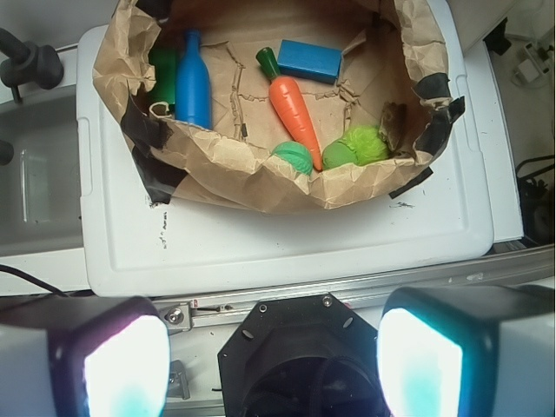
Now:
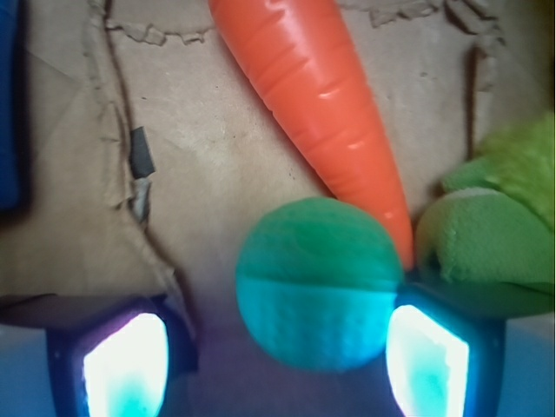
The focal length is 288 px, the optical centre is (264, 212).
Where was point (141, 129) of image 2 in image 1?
[244, 123]
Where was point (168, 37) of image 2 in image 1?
[254, 99]
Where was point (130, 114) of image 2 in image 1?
[242, 119]
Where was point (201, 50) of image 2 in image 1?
[264, 103]
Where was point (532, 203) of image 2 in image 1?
[347, 144]
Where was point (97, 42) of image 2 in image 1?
[234, 98]
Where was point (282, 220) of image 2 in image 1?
[282, 143]
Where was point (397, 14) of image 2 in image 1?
[323, 96]
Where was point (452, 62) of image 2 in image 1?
[340, 110]
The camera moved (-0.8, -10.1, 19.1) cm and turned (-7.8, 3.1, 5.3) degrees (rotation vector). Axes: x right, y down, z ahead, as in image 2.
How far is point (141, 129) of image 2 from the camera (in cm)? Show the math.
In image 1: (244, 123)
Lens distortion: small
Without the rotation = (244, 123) rotated by (7.8, -3.1, -5.3) degrees = (216, 80)
Parallax in x = 216 − 141 = 75 px
Pixels from centre = 216 − 264 = -48 px
Depth = (focal length × move right − pixels from centre × move ahead) / parallax = (288 × (-0.8) − (-48) × 19.1) / 75 = (-230.4 − (-916.8)) / 75 = 686.4 / 75 = 9.2 cm
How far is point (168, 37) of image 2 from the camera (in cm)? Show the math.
In image 1: (254, 99)
Lens distortion: too large to triangulate
Depth ≈ 8.2 cm
